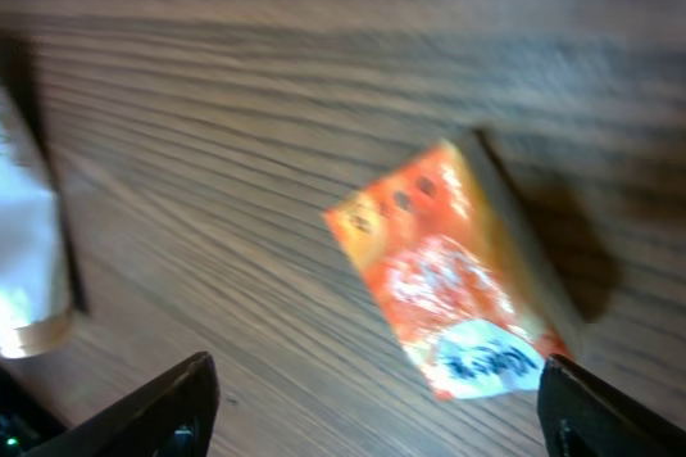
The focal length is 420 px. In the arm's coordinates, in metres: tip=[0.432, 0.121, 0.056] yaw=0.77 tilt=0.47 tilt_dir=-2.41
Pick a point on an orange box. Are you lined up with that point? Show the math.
Orange box: at (450, 284)
Spot straight below the gripper: (425, 306)
Error right in the picture ≈ 0.008 m
Error up in the picture ≈ 0.009 m
Picture right, in the arm's axes = (cos(yaw), sin(yaw)) = (cos(0.77), sin(0.77)) = (0.718, 0.696)
Picture up, in the arm's axes = (-sin(yaw), cos(yaw)) = (-0.696, 0.718)
Move = error right * picture right + error up * picture up = 0.008 * (0.718, 0.696) + 0.009 * (-0.696, 0.718) = (-0.001, 0.012) m
Goal = tip + move = (0.432, 0.121) + (-0.001, 0.012) = (0.431, 0.133) m
Length of the move = sqrt((-0.001)^2 + 0.012^2) = 0.012 m
Lined up (within 0.02 m)? 0.012 < 0.02, so yes
